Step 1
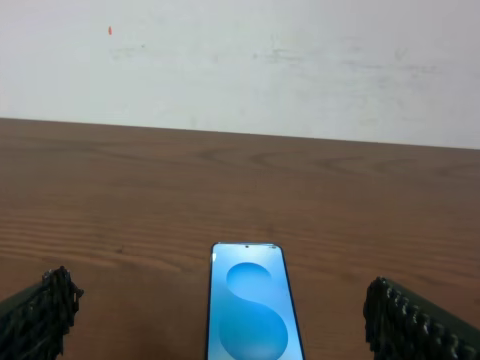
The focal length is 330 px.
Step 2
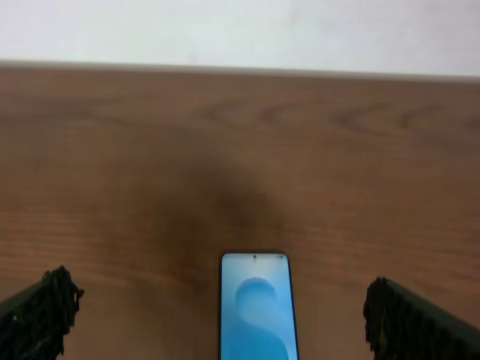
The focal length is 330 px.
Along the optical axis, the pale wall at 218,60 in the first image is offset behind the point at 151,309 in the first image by 27 cm.
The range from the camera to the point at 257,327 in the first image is 26 cm.
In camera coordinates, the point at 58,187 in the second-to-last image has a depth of 41 cm.
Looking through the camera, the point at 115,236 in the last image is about 36 cm away.
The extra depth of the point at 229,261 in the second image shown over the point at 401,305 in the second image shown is 26 cm.
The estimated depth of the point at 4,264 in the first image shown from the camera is 30 cm.
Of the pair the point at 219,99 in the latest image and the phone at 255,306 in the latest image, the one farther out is the point at 219,99 in the latest image.
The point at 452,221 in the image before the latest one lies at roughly 43 cm from the camera.
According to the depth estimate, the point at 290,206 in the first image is 43 cm from the camera.
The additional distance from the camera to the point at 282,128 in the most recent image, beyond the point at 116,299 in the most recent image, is 14 cm.
